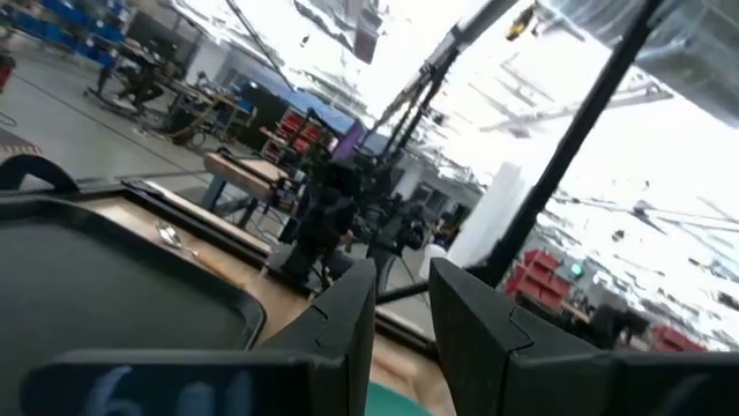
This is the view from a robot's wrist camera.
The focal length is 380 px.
| pixel (461, 216)-pixel (512, 386) closer to camera | pixel (512, 386) |
| distance pixel (512, 386) to pixel (147, 295) | 1.7 feet |
| direct distance pixel (560, 106)–pixel (358, 374) | 16.6 feet |
